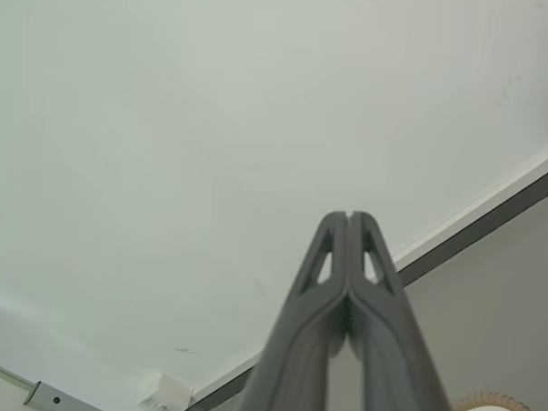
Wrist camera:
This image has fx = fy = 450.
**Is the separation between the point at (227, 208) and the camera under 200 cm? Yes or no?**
Yes

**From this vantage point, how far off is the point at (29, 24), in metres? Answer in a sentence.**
From where the picture was taken, the point at (29, 24) is about 0.661 m away.

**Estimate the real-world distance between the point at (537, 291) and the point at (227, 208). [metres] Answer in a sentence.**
The estimated distance from the point at (227, 208) to the point at (537, 291) is 0.517 m.

